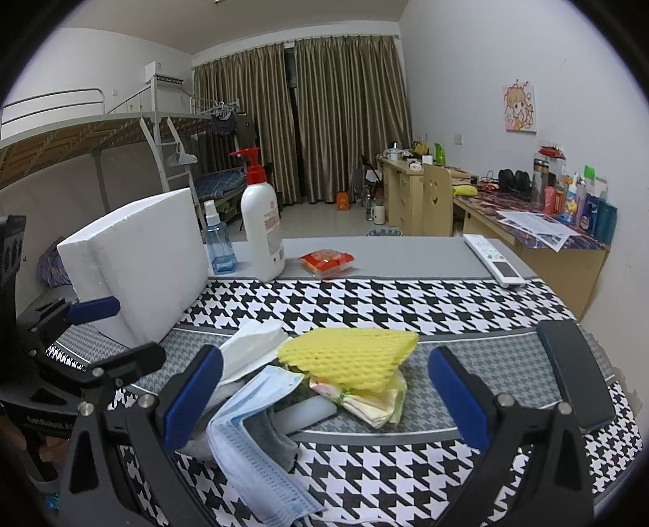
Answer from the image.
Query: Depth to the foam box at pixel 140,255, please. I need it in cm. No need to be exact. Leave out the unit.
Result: 22
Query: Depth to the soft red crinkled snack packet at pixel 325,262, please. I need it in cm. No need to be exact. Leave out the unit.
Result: 38
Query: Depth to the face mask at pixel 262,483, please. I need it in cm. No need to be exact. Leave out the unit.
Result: 11
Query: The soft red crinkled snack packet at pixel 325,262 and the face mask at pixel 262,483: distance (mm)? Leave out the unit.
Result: 306
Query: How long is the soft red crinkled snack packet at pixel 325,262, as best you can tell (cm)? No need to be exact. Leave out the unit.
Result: 8
